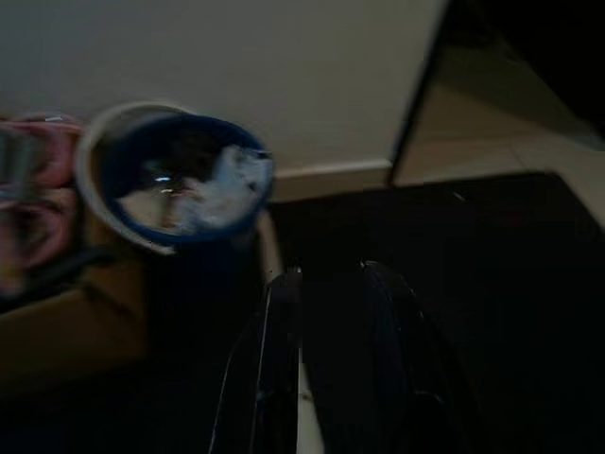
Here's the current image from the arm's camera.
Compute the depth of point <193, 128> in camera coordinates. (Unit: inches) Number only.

28.9

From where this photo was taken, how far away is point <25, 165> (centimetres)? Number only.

55.7

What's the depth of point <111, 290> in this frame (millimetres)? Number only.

569

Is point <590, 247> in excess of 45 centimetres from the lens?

Yes.

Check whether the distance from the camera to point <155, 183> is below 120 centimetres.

Yes.

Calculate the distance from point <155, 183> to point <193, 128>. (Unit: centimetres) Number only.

12.7

